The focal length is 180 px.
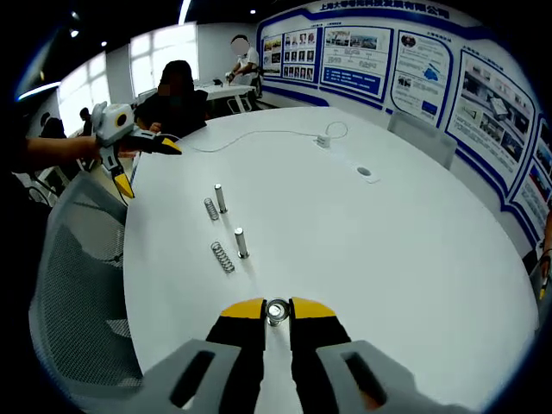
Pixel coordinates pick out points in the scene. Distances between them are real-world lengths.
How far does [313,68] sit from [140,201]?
10.442ft

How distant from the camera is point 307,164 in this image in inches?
17.96

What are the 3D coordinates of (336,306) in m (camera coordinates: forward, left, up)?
(0.211, -0.076, -0.123)

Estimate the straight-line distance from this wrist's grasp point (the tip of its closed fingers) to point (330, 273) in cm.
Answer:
14.2

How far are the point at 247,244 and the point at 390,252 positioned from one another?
0.245 meters

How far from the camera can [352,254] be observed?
27.0cm

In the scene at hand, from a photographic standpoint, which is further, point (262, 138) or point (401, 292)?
point (262, 138)

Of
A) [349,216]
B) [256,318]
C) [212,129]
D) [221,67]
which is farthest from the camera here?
[221,67]

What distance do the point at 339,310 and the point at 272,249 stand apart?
134mm

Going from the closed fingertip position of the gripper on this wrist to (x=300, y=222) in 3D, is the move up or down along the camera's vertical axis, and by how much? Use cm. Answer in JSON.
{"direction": "up", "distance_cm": 4.6}

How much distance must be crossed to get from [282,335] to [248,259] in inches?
4.74

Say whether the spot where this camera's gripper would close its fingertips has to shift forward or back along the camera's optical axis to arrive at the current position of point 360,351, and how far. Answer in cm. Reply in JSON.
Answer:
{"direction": "back", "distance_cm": 7.9}

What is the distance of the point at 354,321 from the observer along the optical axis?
0.636 ft

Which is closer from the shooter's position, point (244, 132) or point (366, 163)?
point (366, 163)

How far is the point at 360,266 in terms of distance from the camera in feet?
0.831

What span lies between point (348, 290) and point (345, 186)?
0.246 m

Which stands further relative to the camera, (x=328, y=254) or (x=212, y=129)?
(x=212, y=129)

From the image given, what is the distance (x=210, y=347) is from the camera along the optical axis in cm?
5.0

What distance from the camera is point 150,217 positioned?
0.307 meters

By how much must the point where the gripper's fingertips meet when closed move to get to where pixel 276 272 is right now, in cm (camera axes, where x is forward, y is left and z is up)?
(12.1, 0.8, -2.1)

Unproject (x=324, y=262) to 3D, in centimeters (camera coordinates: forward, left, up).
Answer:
(25.9, -6.8, -7.3)

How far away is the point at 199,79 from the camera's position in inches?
123.83

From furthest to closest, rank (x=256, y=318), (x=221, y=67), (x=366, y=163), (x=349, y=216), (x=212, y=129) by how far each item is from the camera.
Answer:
(x=221, y=67), (x=212, y=129), (x=366, y=163), (x=349, y=216), (x=256, y=318)

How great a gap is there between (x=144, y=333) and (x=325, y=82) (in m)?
3.168

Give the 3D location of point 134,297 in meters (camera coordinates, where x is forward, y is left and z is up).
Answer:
(0.191, 0.221, -0.127)

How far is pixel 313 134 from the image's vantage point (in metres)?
0.614

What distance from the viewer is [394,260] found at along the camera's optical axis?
0.259 m
